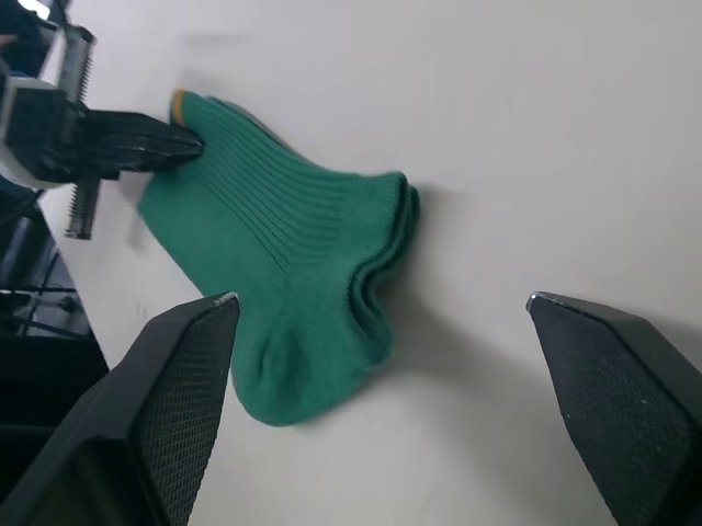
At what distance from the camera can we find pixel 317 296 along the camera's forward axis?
0.512 ft

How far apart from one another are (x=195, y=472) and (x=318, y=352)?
0.079 m

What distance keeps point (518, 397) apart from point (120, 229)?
0.942 ft

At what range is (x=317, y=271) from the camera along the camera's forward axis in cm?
16.1

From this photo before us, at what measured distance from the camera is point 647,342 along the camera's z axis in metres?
0.069

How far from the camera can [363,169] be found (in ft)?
0.549

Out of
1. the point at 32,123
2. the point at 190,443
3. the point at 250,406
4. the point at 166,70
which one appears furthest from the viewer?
the point at 166,70

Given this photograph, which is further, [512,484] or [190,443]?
[512,484]

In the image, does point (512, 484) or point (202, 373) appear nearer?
point (202, 373)

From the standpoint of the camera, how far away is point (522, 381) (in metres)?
0.113

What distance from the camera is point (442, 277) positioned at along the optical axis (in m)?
0.135

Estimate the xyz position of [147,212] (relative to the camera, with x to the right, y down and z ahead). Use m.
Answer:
(-0.129, -0.033, 0.272)

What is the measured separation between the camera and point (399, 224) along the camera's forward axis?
14.3cm

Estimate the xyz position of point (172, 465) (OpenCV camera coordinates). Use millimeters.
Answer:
(-27, 30, 64)

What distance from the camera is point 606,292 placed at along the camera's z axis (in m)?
0.107

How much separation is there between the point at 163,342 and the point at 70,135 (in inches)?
8.92

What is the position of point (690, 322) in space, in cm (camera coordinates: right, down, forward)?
(7.6, 1.3, 9.4)

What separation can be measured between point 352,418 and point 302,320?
0.039 meters

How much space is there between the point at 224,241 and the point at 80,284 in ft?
0.607

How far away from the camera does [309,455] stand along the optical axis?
0.491 ft

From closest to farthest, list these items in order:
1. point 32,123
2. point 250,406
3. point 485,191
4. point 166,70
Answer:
point 485,191 → point 250,406 → point 32,123 → point 166,70

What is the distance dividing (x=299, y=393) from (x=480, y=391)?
0.065m

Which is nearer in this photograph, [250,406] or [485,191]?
[485,191]
